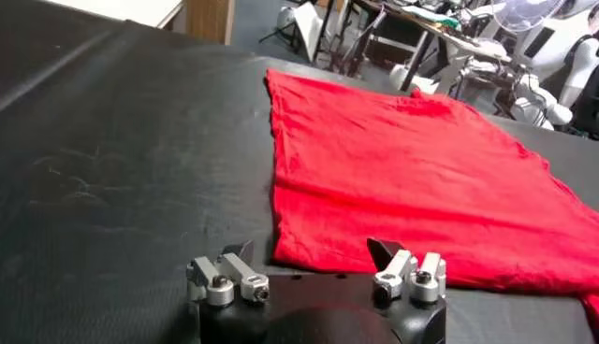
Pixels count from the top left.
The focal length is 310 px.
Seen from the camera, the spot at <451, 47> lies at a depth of 274.3 cm.
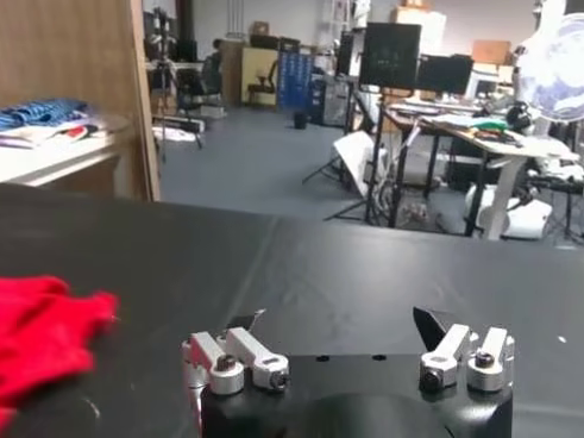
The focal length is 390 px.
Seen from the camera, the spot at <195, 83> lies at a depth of 573.9 cm.
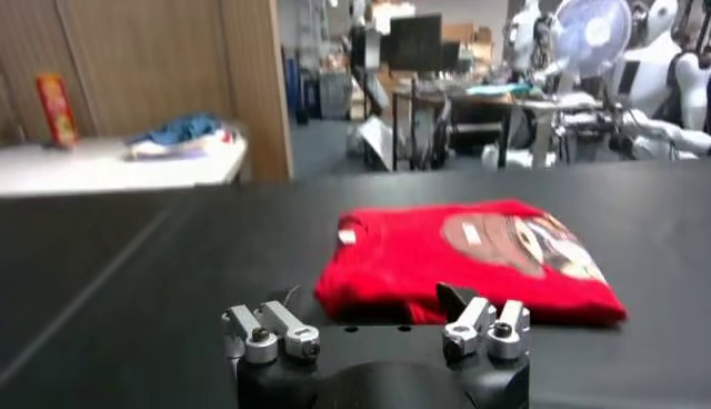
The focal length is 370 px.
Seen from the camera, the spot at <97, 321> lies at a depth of 33.8 cm.
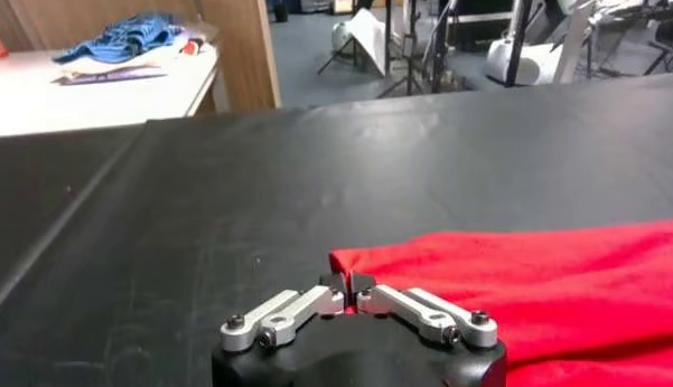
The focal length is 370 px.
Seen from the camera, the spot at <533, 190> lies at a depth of 33.4 cm.
